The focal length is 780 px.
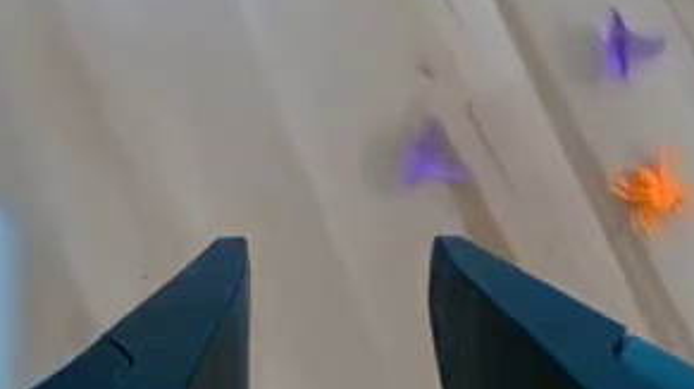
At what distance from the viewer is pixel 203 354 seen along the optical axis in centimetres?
7.1

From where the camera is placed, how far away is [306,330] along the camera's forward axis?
276 millimetres

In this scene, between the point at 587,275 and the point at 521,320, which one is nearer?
the point at 521,320

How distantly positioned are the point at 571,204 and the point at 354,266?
3.15 inches

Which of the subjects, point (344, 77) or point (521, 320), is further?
point (344, 77)

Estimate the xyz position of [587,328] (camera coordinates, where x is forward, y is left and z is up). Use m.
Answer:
(0.080, -0.024, -0.013)

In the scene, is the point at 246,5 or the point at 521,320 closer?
the point at 521,320

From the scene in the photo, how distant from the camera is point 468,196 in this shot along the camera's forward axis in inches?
11.11

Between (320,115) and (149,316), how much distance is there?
20.9 cm

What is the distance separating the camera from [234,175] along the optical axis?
0.28m

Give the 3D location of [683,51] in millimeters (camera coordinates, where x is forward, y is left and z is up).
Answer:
(289, -121, 53)

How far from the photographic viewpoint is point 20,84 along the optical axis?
27.8 centimetres

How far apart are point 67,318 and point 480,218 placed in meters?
0.15

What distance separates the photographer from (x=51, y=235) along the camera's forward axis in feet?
0.90

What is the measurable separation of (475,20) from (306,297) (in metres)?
0.12

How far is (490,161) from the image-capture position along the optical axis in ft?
0.93

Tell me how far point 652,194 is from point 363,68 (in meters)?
0.11

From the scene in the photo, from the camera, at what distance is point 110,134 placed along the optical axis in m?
0.28

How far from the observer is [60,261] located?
0.27 m

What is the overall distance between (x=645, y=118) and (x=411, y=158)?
8.5 cm

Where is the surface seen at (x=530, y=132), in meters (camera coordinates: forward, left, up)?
(0.285, -0.065, 0.023)
